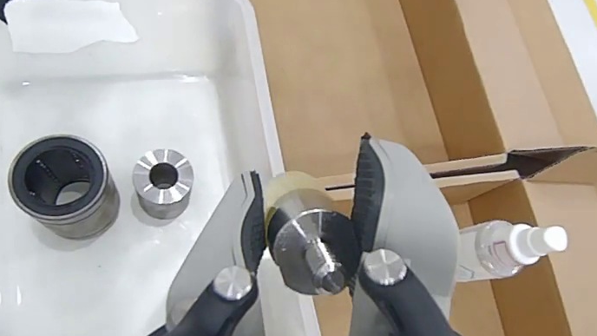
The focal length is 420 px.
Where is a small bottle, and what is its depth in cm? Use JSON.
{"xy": [508, 245], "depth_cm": 26.6}
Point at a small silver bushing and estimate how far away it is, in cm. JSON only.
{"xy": [161, 182], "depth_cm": 28.6}
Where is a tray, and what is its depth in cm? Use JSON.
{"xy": [1, 298], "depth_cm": 26.6}
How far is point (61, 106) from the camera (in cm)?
31.5
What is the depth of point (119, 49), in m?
0.303
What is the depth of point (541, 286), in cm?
34.0
